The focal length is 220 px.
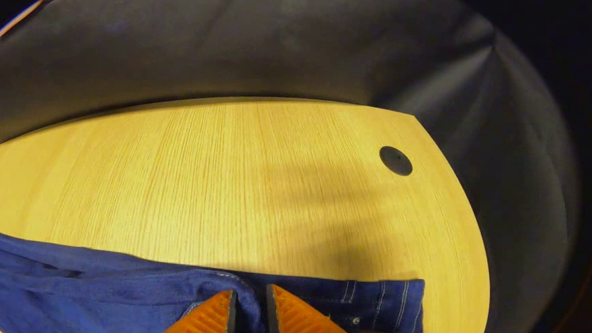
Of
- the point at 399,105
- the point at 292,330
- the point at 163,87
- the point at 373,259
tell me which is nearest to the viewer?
the point at 292,330

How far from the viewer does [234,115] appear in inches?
11.37

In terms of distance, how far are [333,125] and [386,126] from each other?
11.3 centimetres

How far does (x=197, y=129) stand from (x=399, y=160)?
28.5 centimetres

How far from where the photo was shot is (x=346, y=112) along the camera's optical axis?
0.36 meters

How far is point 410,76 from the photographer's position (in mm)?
340

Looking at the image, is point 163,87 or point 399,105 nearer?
point 163,87

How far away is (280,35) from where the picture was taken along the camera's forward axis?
228mm

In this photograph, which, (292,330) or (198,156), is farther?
(198,156)

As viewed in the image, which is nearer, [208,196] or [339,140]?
[208,196]

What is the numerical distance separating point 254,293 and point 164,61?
0.964 feet

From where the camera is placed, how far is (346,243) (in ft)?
0.64

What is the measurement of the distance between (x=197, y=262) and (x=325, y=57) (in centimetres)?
32.3

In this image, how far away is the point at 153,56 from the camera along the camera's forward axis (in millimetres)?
189

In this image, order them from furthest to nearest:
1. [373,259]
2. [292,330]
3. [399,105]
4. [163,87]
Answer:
[399,105]
[163,87]
[373,259]
[292,330]

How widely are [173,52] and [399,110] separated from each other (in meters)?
0.43

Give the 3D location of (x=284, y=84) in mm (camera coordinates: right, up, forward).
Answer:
(-12, 142, 314)

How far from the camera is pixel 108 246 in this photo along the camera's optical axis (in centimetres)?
13.1

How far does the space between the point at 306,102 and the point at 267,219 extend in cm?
24.1

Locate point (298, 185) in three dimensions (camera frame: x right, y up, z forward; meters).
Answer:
(0.002, -0.022, 0.228)

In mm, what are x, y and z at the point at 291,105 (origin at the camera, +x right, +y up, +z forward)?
(-3, 109, 333)

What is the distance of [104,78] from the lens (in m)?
0.18

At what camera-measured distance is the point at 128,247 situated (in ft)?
0.45
